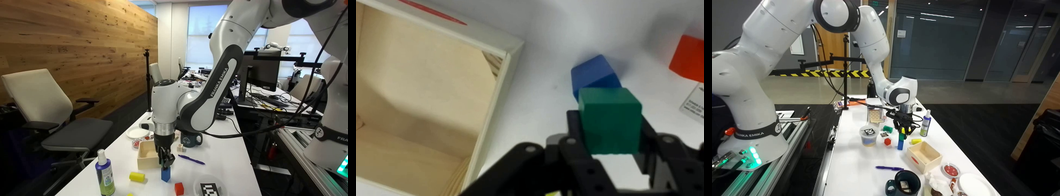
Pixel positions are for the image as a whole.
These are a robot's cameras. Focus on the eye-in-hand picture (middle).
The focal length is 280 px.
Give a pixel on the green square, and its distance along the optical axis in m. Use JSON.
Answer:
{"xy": [610, 124], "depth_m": 0.139}

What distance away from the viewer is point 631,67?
0.223m

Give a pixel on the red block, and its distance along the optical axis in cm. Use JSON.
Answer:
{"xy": [702, 60], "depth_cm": 18.6}

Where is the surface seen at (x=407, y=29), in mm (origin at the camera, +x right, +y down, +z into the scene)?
(-100, -57, 237)

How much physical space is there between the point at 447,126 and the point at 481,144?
0.082 m

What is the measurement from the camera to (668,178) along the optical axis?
98mm

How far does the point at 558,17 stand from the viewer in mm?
217

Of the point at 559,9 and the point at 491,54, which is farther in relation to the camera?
the point at 559,9

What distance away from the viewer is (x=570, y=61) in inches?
8.99

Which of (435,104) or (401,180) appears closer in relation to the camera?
(401,180)

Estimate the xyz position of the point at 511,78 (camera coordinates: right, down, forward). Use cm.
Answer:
(-1.4, -1.6, 22.4)

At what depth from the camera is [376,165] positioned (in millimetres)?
235

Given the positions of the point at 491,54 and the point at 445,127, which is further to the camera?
the point at 445,127

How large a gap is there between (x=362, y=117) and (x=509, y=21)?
16.5cm

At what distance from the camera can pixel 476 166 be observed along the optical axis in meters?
0.212

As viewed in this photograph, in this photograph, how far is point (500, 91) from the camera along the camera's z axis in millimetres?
183

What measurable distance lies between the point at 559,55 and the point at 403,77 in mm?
137

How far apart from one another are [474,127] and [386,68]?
0.090 metres

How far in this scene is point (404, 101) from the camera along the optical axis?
0.261 meters
